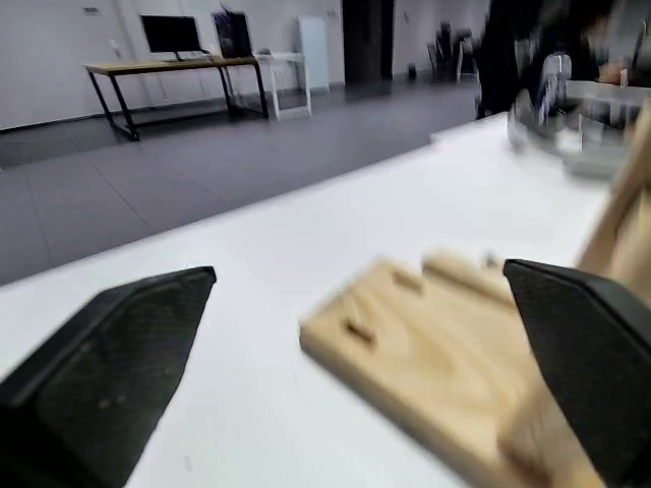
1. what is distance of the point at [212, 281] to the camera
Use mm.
It's roughly 98 millimeters from the lens.
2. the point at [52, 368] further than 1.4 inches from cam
yes
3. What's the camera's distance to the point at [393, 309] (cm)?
Its depth is about 28.0 centimeters.
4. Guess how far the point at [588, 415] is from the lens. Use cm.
Maybe 6.5 centimeters.
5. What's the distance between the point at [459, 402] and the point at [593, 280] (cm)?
My estimate is 17.2 centimeters.
